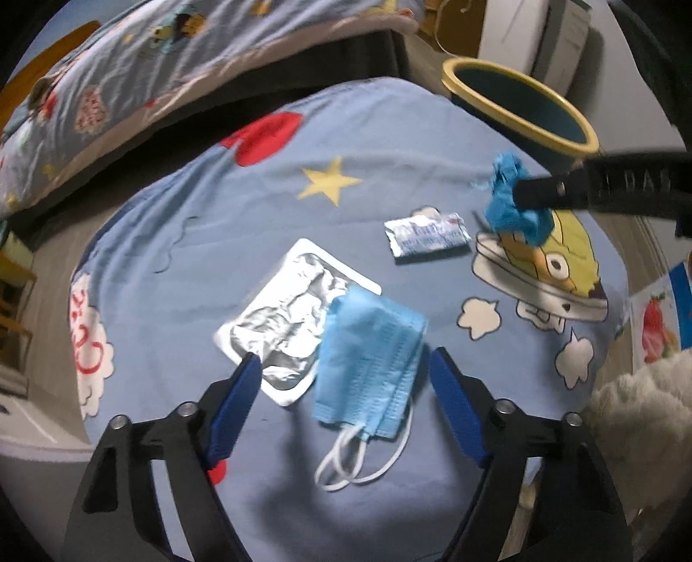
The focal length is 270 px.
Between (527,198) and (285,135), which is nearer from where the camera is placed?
(527,198)

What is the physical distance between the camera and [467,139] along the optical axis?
0.747 feet

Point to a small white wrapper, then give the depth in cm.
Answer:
[426,236], 17.9 cm

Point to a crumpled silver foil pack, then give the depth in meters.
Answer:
(285, 320), 0.158 meters

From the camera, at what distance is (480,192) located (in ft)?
0.66

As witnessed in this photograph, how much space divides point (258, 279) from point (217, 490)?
0.15 meters

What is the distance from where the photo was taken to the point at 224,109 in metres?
0.65

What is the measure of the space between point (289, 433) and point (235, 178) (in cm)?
21.3

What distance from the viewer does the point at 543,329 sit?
15.0 cm

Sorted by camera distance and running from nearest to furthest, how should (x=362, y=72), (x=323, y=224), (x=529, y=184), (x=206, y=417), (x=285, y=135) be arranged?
(x=206, y=417) → (x=529, y=184) → (x=323, y=224) → (x=285, y=135) → (x=362, y=72)

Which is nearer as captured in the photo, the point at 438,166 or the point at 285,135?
the point at 438,166

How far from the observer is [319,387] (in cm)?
13.0

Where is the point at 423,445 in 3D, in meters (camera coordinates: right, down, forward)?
(0.044, 0.092, 0.129)

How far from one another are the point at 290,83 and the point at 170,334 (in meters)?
0.53

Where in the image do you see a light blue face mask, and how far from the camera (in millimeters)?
(372, 359), 125 millimeters

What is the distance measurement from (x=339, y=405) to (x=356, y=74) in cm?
56.3

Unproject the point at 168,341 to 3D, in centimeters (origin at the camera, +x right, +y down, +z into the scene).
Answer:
(-13.0, 4.1, 16.1)

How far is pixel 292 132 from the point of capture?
0.787 feet

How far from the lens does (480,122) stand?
0.786 ft

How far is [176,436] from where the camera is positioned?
5.6 cm
